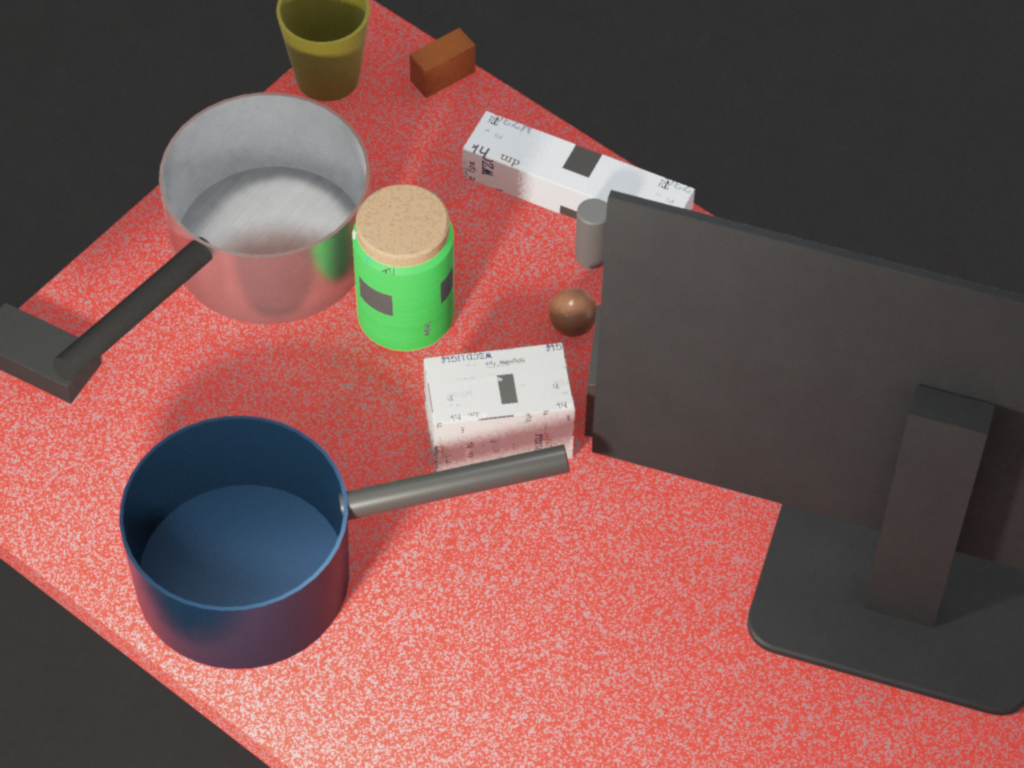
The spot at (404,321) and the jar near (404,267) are 7 cm apart.
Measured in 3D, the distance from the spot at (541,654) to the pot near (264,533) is 24 cm.
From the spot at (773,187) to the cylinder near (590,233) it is 112 cm.
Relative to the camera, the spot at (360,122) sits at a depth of 238 cm.
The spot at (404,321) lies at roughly 221 cm from the camera.
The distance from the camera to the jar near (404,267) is 216 cm.
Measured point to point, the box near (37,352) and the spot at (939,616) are 74 cm apart.
